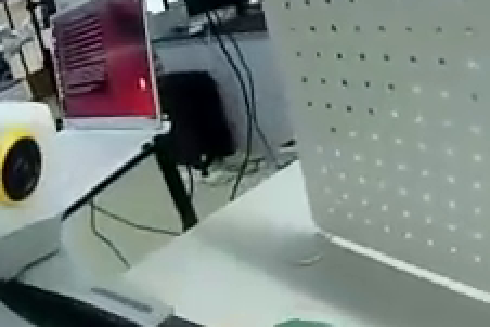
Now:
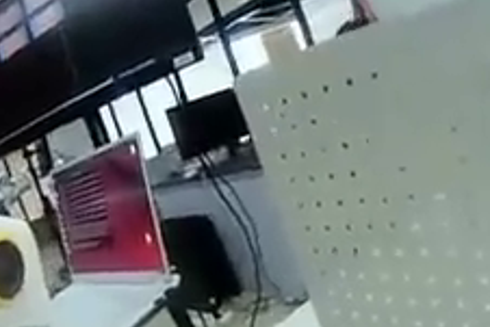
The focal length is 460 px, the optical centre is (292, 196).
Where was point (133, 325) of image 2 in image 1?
[119, 169]
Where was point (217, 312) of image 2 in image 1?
[206, 170]
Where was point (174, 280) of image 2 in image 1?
[164, 127]
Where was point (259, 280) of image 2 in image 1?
[250, 139]
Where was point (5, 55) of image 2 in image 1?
out of view
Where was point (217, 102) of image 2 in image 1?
out of view
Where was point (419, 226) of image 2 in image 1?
[418, 91]
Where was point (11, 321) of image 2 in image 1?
moved
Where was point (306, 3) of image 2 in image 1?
out of view
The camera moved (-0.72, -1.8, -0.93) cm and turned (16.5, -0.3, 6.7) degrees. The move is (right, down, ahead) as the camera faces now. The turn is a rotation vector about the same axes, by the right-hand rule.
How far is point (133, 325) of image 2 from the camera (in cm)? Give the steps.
Match in image 1: (119, 169)
Lens distortion: too large to triangulate
Depth by eye ≈ 63.2 cm
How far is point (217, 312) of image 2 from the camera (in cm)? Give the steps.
Match in image 1: (206, 170)
Lens distortion: small
Corrected for the turn = (206, 170) rotated by (-16.5, 0.3, -6.7) degrees = (211, 315)
Shift in x = 211 - 217 = -6 px, too small to triangulate
Depth by eye ≈ 275.0 cm
